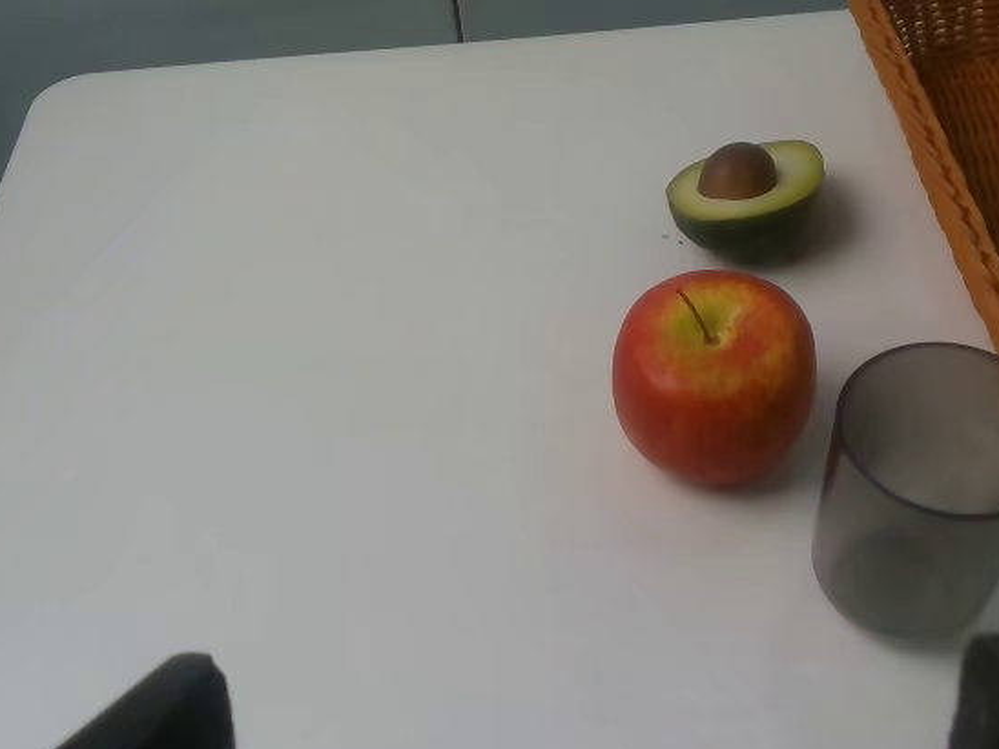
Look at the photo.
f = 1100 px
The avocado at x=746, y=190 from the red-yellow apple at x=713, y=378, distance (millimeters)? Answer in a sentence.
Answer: The vector from the avocado at x=746, y=190 to the red-yellow apple at x=713, y=378 has a length of 134 millimeters.
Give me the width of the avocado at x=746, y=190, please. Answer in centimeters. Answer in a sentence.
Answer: A grasp on the avocado at x=746, y=190 requires a jaw opening of about 6.6 centimeters.
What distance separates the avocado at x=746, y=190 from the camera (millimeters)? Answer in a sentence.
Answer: The avocado at x=746, y=190 has a depth from the camera of 497 millimeters.
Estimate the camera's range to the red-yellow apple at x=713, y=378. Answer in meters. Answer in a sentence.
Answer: The red-yellow apple at x=713, y=378 has a depth from the camera of 0.399 meters.
